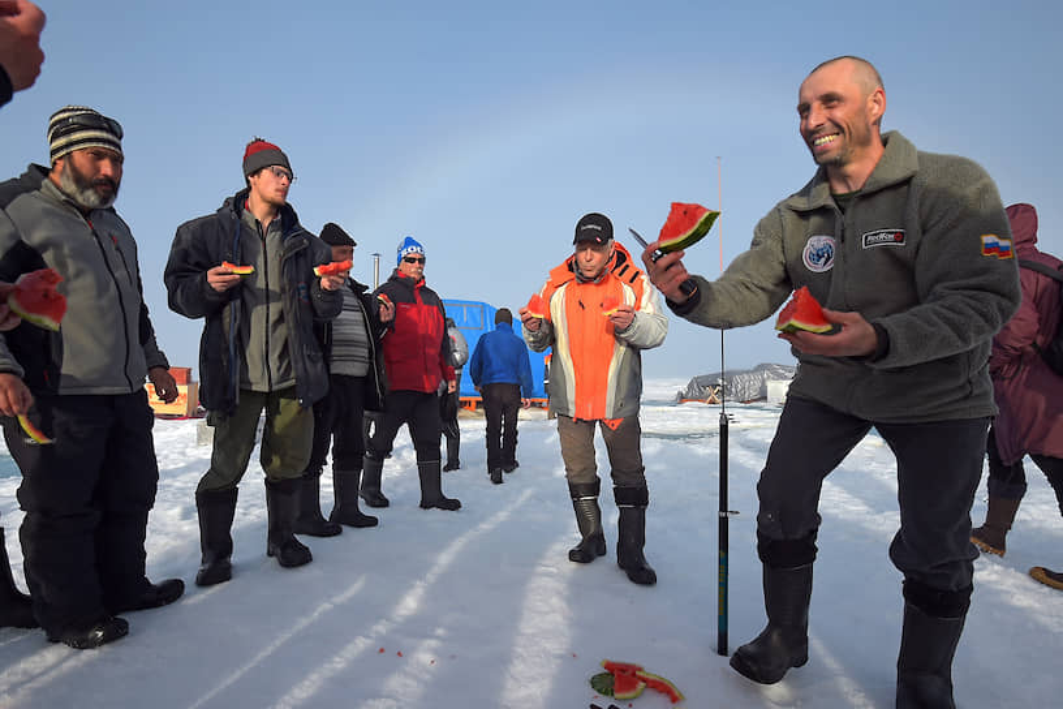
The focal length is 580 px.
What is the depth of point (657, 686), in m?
2.154
